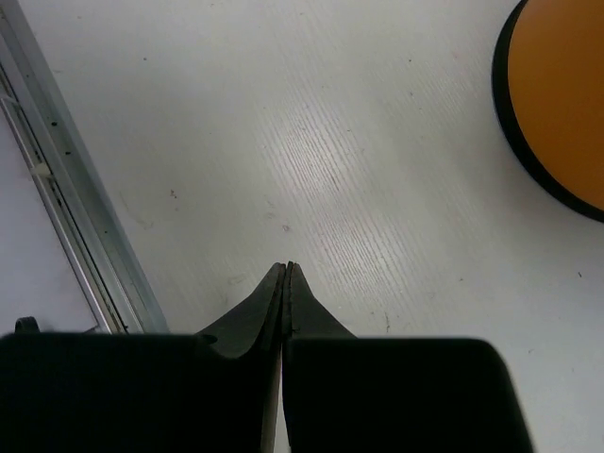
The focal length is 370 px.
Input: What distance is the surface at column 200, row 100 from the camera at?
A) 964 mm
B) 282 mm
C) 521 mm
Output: B)
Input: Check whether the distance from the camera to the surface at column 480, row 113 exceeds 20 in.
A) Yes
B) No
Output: B)
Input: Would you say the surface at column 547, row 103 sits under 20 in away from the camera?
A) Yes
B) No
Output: A)
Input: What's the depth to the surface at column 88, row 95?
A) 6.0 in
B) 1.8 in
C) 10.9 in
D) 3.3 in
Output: C)
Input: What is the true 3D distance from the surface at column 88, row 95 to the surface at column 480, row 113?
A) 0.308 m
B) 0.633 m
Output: A)
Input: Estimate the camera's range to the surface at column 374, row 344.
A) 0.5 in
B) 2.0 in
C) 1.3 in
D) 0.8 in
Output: C)
